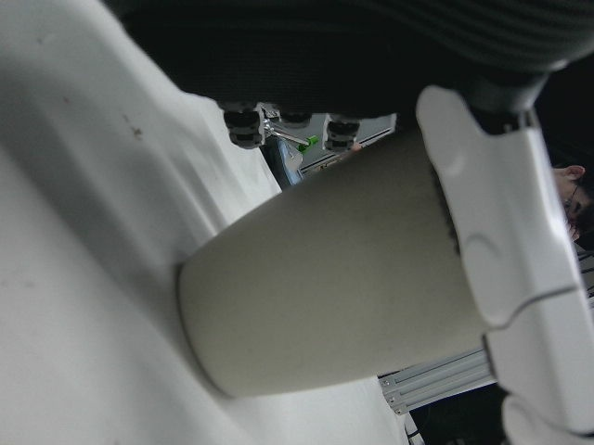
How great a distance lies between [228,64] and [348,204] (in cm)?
4.5

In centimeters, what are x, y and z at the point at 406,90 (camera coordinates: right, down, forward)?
(2.2, -2.7, 8.9)

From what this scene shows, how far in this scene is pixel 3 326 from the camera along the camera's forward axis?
0.07 m

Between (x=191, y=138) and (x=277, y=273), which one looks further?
(x=191, y=138)

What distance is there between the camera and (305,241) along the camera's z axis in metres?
0.11

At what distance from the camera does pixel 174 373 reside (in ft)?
0.40

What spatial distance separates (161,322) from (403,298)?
7.0cm

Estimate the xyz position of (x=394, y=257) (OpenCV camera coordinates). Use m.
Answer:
(0.023, 0.009, 0.103)

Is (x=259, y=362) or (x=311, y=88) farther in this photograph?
(x=259, y=362)

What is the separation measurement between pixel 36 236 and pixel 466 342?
4.07 inches

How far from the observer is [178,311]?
0.14m

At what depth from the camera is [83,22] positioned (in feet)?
0.53

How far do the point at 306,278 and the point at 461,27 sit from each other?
0.07m

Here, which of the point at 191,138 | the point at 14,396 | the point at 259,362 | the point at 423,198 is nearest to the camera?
the point at 14,396

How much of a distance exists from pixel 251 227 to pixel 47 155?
0.180 feet

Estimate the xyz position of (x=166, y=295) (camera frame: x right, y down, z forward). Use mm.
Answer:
(-42, 24, 136)

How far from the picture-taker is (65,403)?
0.08 meters

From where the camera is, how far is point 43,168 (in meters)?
0.10

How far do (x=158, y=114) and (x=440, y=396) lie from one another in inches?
25.55

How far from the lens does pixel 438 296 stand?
0.10m

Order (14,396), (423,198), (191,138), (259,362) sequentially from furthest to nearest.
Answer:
(191,138), (259,362), (423,198), (14,396)

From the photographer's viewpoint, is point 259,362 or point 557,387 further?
point 259,362

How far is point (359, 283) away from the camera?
0.348 feet
